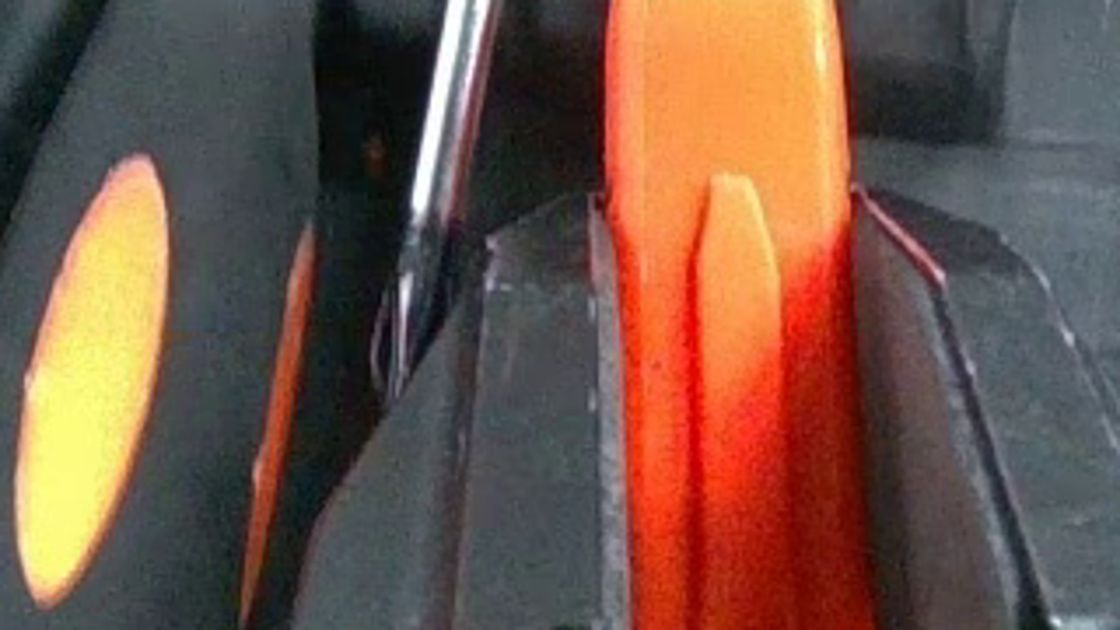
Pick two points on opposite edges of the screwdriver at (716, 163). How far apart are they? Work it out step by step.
Real size ~ 1.6 cm
Edge pixels: (605, 167), (847, 160)
Size in the image = sqrt((847 - 605)**2 + (167 - 160)**2) = 242 px
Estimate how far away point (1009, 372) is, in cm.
7.1
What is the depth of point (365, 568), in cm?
6.2
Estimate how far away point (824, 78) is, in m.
0.092
